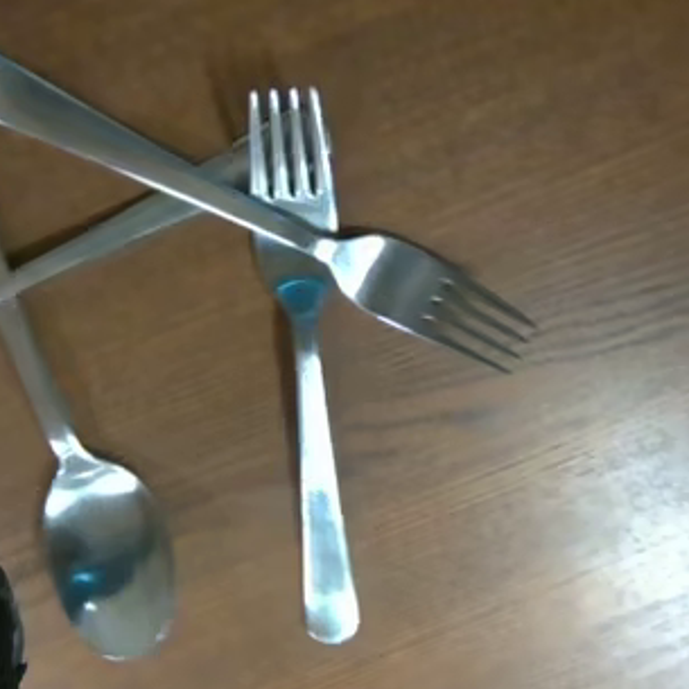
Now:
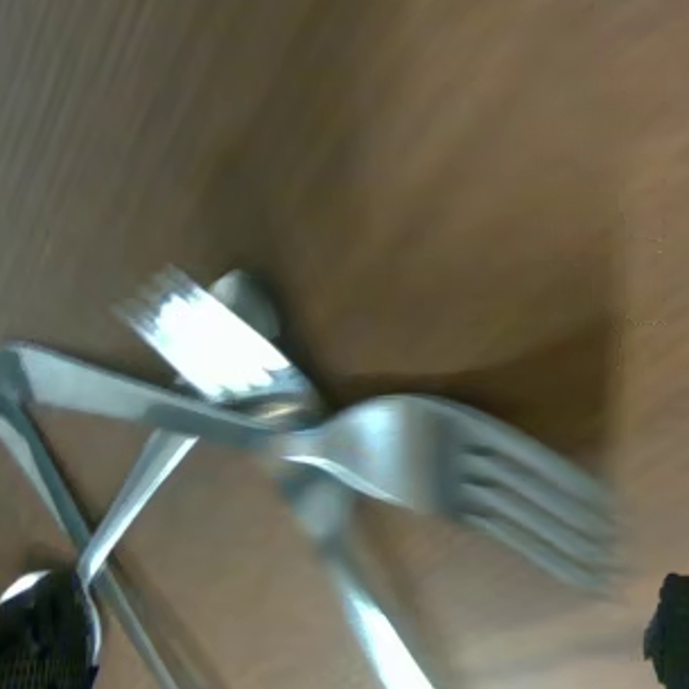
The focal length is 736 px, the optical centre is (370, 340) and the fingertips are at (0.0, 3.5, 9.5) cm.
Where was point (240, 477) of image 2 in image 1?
[226, 256]
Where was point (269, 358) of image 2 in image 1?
[324, 175]
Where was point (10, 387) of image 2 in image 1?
out of view
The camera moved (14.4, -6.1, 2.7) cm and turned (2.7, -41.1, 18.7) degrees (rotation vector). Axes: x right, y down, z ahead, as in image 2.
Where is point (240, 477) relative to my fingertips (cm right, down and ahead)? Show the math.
Match in image 1: (226, 256)
Lens distortion: small
Without the rotation = (226, 256) rotated by (-2.7, 41.1, -18.7) degrees = (766, 244)
Shift in x = 766 - 240 = 526 px
Pixels from centre = 766 - 370 = 396 px
Depth = (focal length · move right - pixels from centre · move ahead) / shift = (736 · 14.4 - 396 · 2.7) / 526 = (10598.4 - 1069.2) / 526 = 9529.2 / 526 = 18.1 cm
Right of the camera = (x - centre x) · depth / focal length = (240 - 370) · 18.1 / 736 = -3.2 cm
Down from the camera = (y - centre y) · depth / focal length = (477 - 340) · 18.1 / 736 = 3.4 cm
From the fingertips = (right, down, depth) - fingertips = (-3.2, 3.4, 18.1) - (0.0, 3.5, 9.5) = (-3.2, -0.1, 8.6) cm
Would closing now pinch that exact spot? no
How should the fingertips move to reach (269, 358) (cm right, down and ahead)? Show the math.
Match in image 1: (324, 175)
Lens distortion: small
Without the rotation = (324, 175) rotated by (-2.7, 41.1, -18.7) degrees = (855, 107)
Shift in x = 855 - 269 = 586 px
Pixels from centre = 855 - 370 = 485 px
Depth = (focal length · move right - pixels from centre · move ahead) / shift = (736 · 14.4 - 485 · 2.7) / 586 = (10598.4 - 1309.5) / 586 = 9288.9 / 586 = 15.9 cm
Right of the camera = (x - centre x) · depth / focal length = (269 - 370) · 15.9 / 736 = -2.2 cm
Down from the camera = (y - centre y) · depth / focal length = (358 - 340) · 15.9 / 736 = 0.4 cm
From the fingertips = (right, down, depth) - fingertips = (-2.2, 0.4, 15.9) - (0.0, 3.5, 9.5) = (-2.2, -3.1, 6.4) cm
Would closing now pinch that exact spot? no
